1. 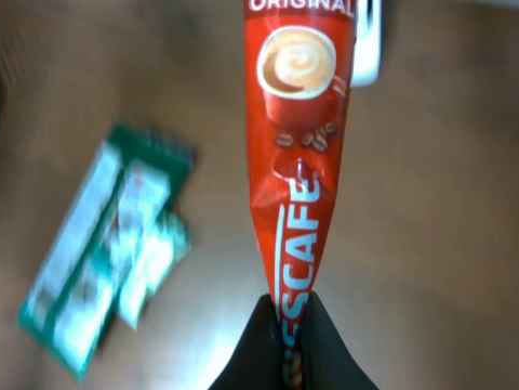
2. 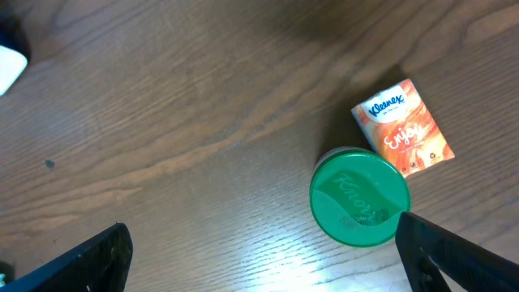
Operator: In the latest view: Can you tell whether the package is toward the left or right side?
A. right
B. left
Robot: A
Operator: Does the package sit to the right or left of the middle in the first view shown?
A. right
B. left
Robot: B
